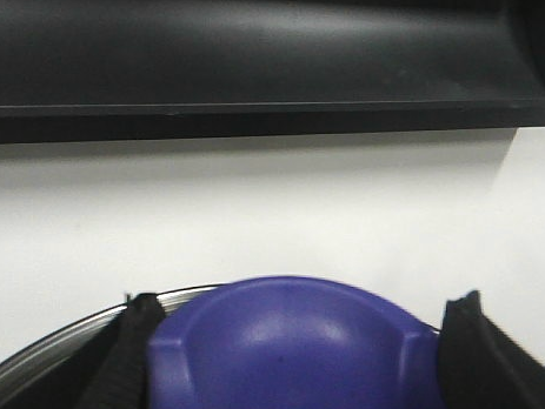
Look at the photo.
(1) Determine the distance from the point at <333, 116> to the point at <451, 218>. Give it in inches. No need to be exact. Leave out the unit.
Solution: 8
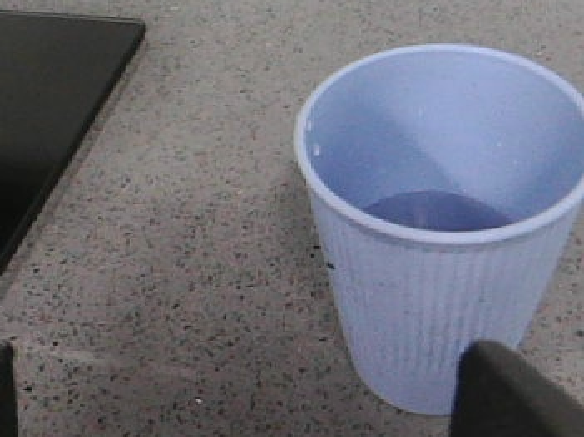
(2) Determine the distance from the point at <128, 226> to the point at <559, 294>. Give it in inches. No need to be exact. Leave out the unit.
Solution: 7
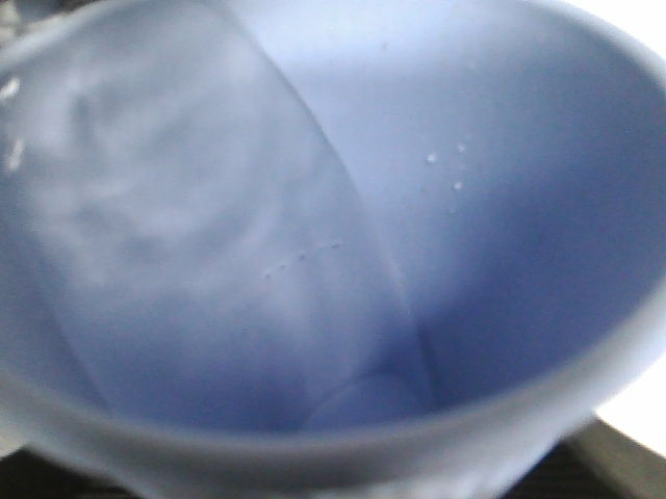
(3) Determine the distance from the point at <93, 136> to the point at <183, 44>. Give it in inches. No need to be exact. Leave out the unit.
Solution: 1
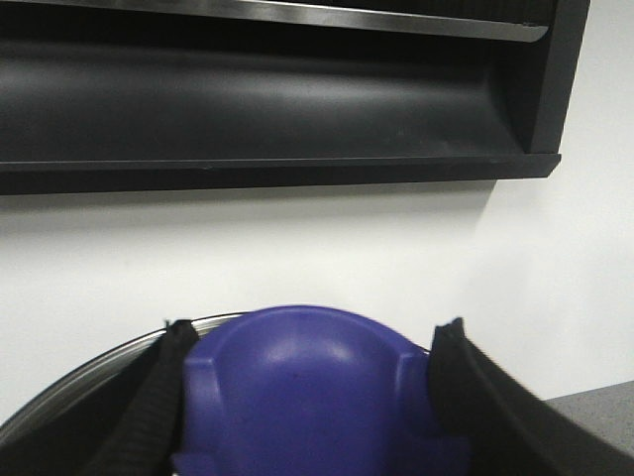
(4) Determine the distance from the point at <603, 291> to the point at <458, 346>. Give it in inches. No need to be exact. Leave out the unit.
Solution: 24
